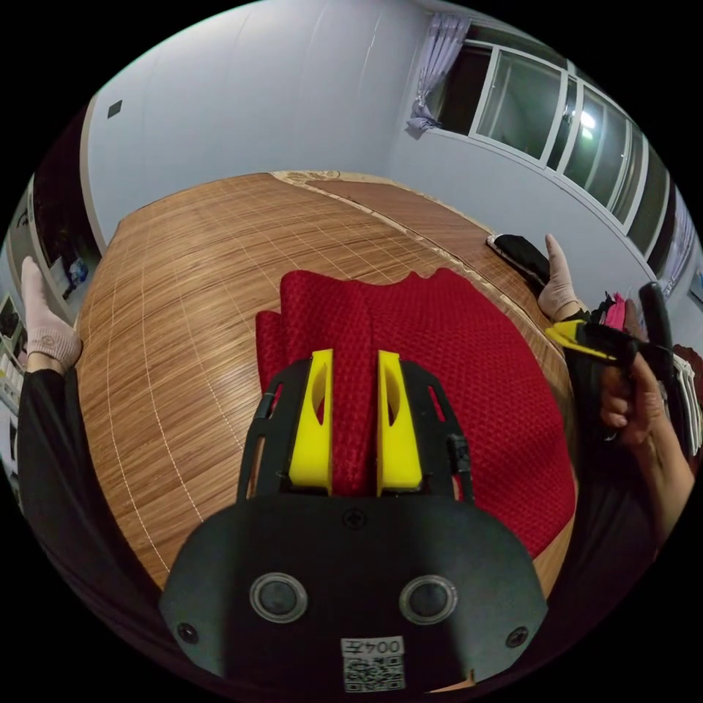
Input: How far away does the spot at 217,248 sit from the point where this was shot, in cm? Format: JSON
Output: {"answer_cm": 33.1}
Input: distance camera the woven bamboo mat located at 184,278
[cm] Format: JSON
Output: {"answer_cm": 26.8}
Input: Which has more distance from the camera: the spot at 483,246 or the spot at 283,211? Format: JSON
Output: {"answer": "spot at 483,246"}
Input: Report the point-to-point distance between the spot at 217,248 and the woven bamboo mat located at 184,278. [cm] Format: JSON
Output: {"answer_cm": 10.8}
